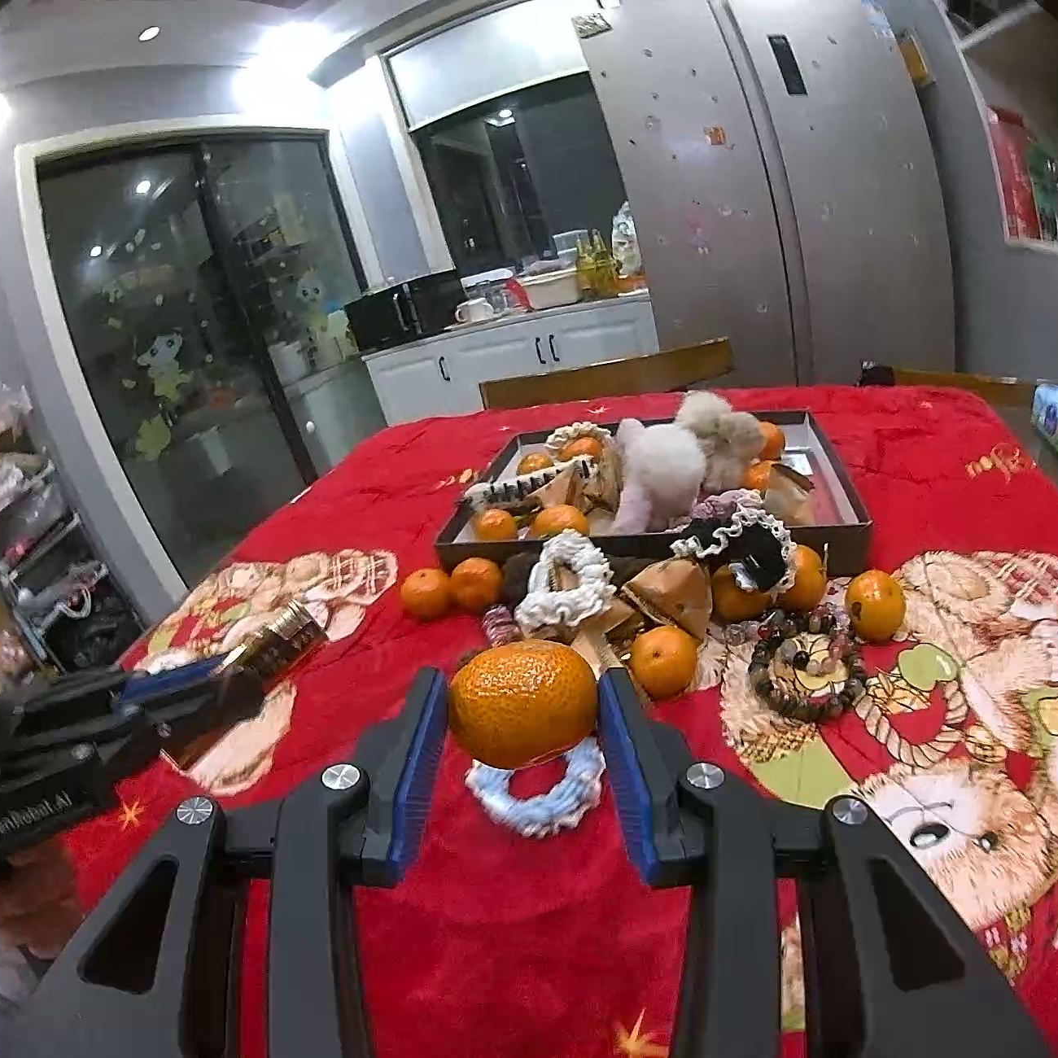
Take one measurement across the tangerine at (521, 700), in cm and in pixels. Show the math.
Actual size ≈ 3.0 cm
Edge pixels: (506, 643), (538, 762)
Size in the image = sqrt((538 - 506)^2 + (762 - 643)^2) = 123 px
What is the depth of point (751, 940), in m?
0.044
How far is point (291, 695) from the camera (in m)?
0.326
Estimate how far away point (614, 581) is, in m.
0.303
